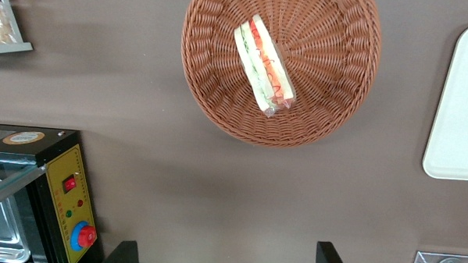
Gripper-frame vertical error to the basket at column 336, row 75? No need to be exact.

up 5 inches

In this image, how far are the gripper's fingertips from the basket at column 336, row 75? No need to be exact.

about 16 inches

